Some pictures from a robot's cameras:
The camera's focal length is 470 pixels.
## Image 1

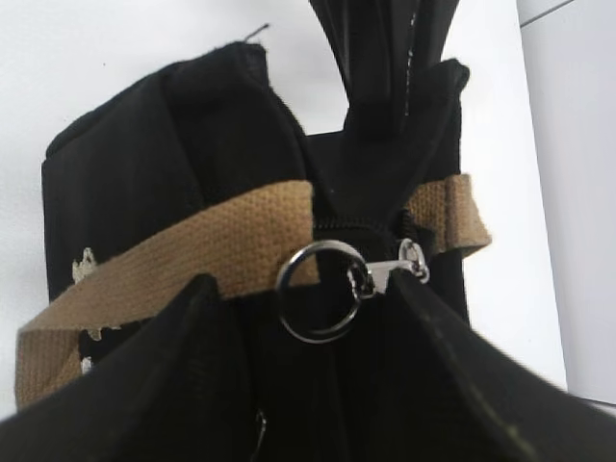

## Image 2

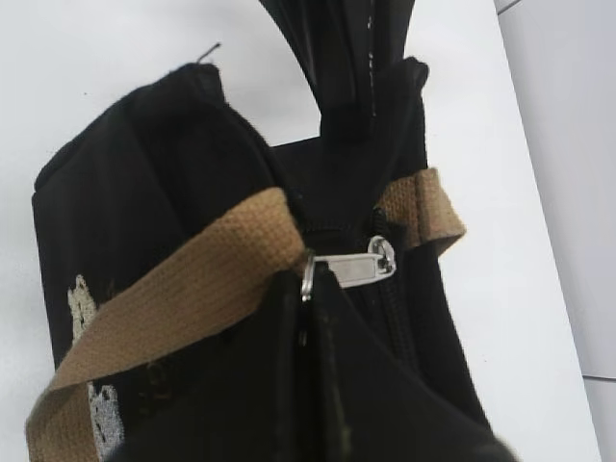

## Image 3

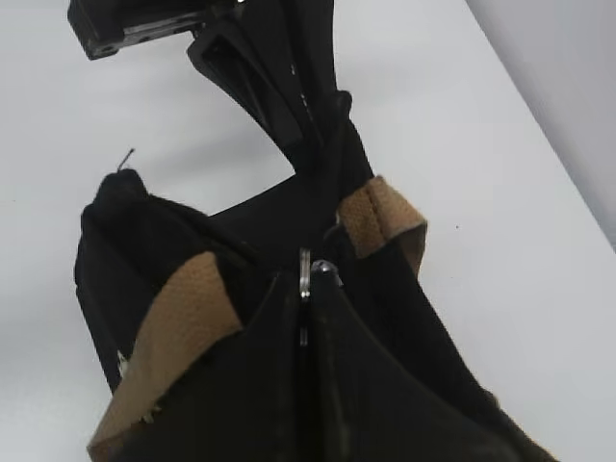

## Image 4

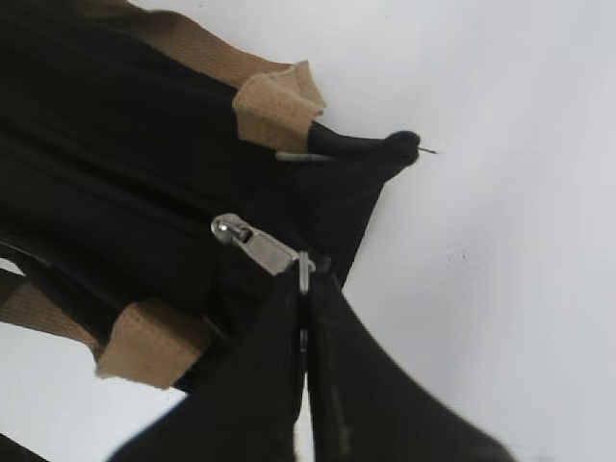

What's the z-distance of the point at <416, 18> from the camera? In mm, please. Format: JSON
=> {"value_mm": 332}
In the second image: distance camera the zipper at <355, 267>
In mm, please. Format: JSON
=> {"value_mm": 131}
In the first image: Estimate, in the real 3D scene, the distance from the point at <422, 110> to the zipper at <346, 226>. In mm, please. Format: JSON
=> {"value_mm": 68}
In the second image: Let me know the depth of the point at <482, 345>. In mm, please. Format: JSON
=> {"value_mm": 394}
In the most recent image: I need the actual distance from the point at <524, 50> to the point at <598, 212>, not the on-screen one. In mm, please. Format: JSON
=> {"value_mm": 122}
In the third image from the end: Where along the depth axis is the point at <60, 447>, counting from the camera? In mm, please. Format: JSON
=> {"value_mm": 203}
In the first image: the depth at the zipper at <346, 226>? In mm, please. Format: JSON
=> {"value_mm": 122}
